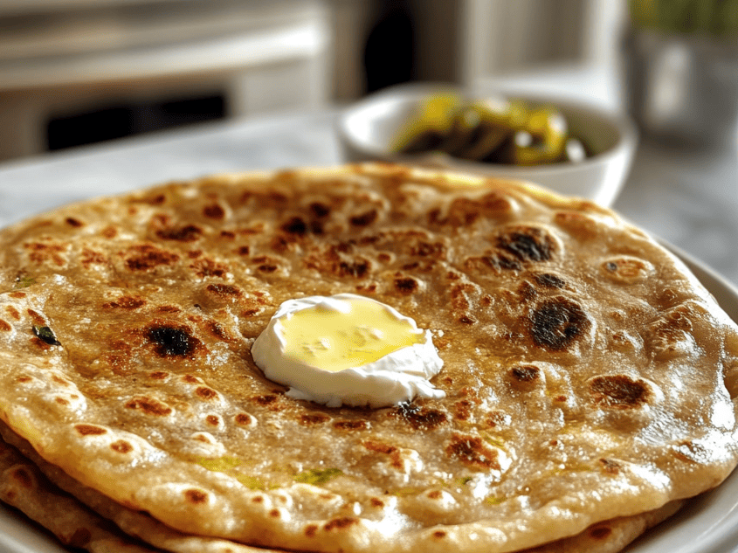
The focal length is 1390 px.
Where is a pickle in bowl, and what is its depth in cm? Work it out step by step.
Pixel: (489, 132)
Endpoints: (403, 125), (583, 145)
Size in the image = √((583 − 403)² + (145 − 125)²) = 181 px
Actual size ≈ 7.0 cm
Depth = focal length × actual size ÷ size in the image = 1390 × 7.0 ÷ 181 = 53.8 cm
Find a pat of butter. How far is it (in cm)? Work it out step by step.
Pixel: (347, 351)
Endpoints: (258, 339), (441, 368)
Size in the image = √((441 − 258)² + (368 − 339)²) = 185 px
Actual size ≈ 4.8 cm
Depth = focal length × actual size ÷ size in the image = 1390 × 4.8 ÷ 185 = 36.1 cm
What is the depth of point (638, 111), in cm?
64.2
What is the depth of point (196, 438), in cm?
32.8
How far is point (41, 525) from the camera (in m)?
0.308
